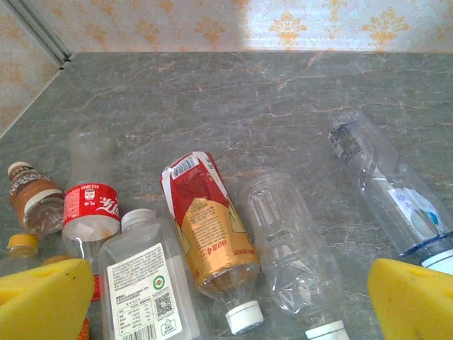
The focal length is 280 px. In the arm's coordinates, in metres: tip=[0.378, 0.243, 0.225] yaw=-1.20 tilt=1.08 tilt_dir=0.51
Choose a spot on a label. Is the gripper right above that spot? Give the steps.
Label: pixel (145, 314)
Going straight down, the gripper lands at: (284, 327)
Offset right in the picture: about -0.116 m
Offset up in the picture: about 0.009 m
Picture right, in the arm's axes = (cos(yaw), sin(yaw)) = (cos(-1.20), sin(-1.20)) = (0.362, -0.932)
Picture up, in the arm's axes = (-sin(yaw), cos(yaw)) = (0.932, 0.362)
Move = offset right * picture right + offset up * picture up = -0.116 * (0.362, -0.932) + 0.009 * (0.932, 0.362) = (-0.034, 0.111) m
Target = tip + move = (0.378, 0.243) + (-0.034, 0.111) = (0.344, 0.354) m
Length of the move = sqrt((-0.034)^2 + 0.111^2) = 0.116 m
Lined up (within 0.02 m)? 0.116 >= 0.02, so no
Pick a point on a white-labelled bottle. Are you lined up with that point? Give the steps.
White-labelled bottle: pixel (415, 222)
Going straight down, the gripper lands at: (284, 327)
Offset right in the picture: about 0.125 m
Offset up in the picture: about 0.074 m
Picture right, in the arm's axes = (cos(yaw), sin(yaw)) = (cos(-1.20), sin(-1.20)) = (0.362, -0.932)
Picture up, in the arm's axes = (-sin(yaw), cos(yaw)) = (0.932, 0.362)
Move = offset right * picture right + offset up * picture up = 0.125 * (0.362, -0.932) + 0.074 * (0.932, 0.362) = (0.114, -0.090) m
Target = tip + move = (0.378, 0.243) + (0.114, -0.090) = (0.492, 0.153) m
Length of the move = sqrt(0.114^2 + (-0.090)^2) = 0.145 m
Lined up (within 0.02 m)? 0.145 >= 0.02, so no
